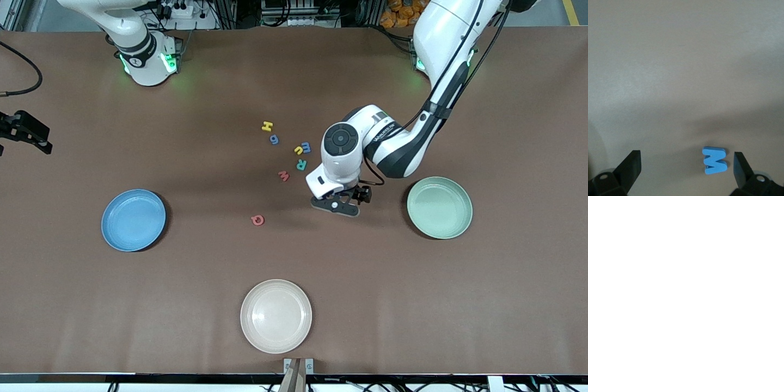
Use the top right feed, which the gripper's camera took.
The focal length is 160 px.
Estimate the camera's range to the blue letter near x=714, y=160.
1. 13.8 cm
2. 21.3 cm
2. 21.3 cm
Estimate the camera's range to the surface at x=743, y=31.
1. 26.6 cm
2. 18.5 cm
2. 18.5 cm
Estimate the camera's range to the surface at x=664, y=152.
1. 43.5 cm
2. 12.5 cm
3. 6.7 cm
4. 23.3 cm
4. 23.3 cm
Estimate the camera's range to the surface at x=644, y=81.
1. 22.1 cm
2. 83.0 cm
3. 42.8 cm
1. 22.1 cm
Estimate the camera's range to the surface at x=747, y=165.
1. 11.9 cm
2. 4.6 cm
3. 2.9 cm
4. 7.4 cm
1. 11.9 cm
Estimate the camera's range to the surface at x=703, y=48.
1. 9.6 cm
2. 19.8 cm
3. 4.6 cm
2. 19.8 cm
